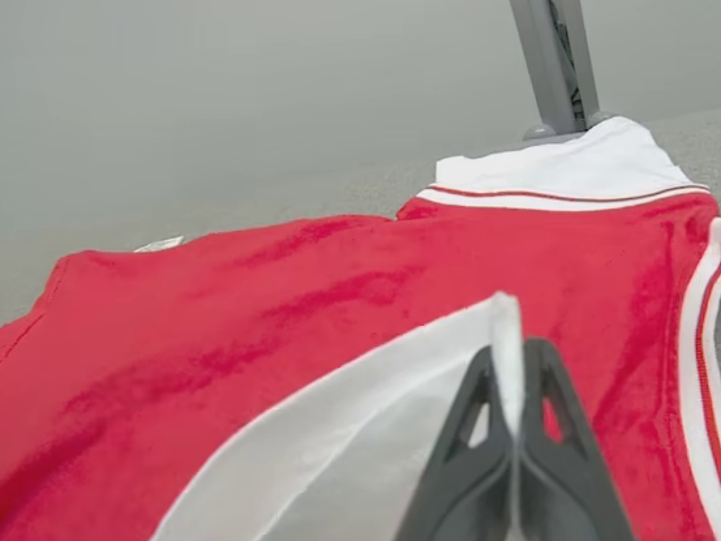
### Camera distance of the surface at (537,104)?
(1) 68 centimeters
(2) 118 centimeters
(1)

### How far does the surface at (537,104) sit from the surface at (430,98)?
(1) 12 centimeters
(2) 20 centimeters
(1)

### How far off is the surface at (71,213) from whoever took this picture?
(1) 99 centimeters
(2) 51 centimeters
(1)

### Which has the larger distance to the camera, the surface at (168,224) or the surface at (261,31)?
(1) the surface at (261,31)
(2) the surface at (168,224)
(1)

